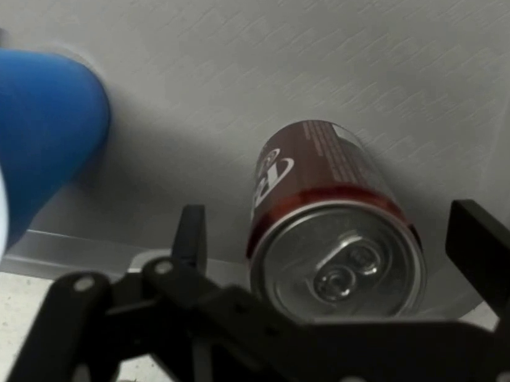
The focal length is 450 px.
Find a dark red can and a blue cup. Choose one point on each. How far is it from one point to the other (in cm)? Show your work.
Dark red can: at (331, 211), depth ≈ 13.4 cm
Blue cup: at (4, 132), depth ≈ 12.9 cm
Gap across the image ≈ 9.7 cm
Depth gap = 13.4 - 12.9 = 0.5 cm
Straight-line distance = √(gap across the image² + depth gap²) = √(9.7² + 0.5²) = 9.7 cm
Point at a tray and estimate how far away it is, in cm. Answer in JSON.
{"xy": [337, 45], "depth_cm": 21.7}
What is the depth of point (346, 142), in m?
0.20
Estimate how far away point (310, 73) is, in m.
0.22
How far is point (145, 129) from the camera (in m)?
0.24
